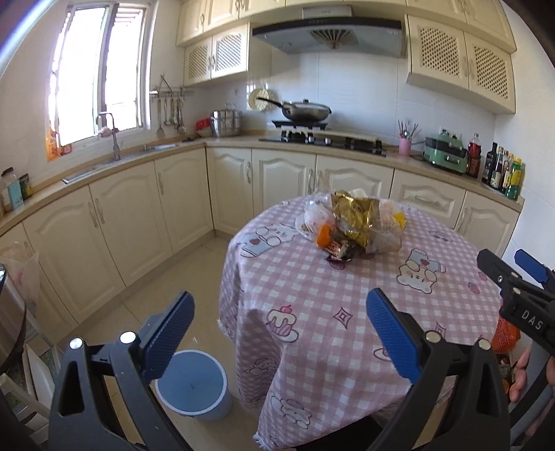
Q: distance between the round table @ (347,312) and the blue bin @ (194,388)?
31.5in
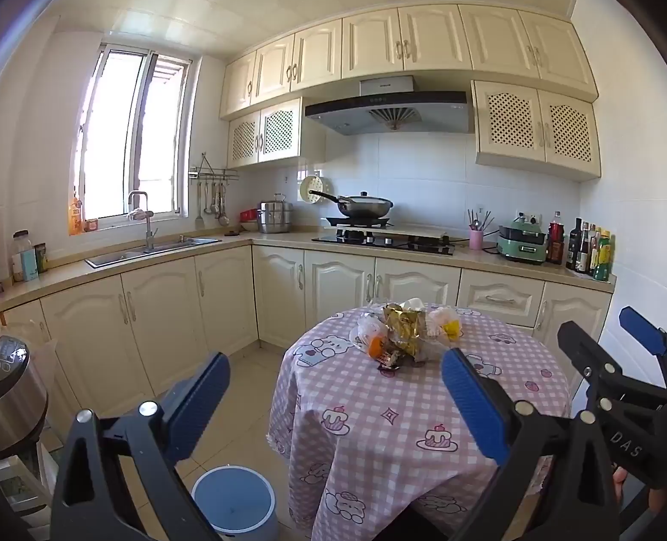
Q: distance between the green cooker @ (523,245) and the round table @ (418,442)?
43.5in
